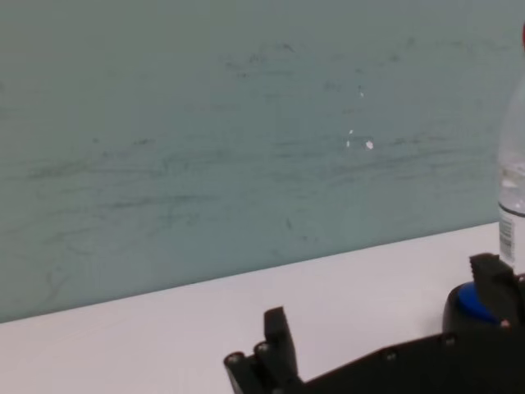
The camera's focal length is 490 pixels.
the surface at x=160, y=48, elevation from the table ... 24.8cm.
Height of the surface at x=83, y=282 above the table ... 2.5cm.
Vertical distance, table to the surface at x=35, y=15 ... 28.7cm.
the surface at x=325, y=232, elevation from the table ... 2.7cm.
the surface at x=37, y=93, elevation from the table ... 21.9cm.
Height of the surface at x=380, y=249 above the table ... 0.0cm.
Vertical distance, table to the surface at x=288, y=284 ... 0.0cm.
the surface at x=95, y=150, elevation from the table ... 15.8cm.
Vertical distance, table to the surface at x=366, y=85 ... 18.9cm.
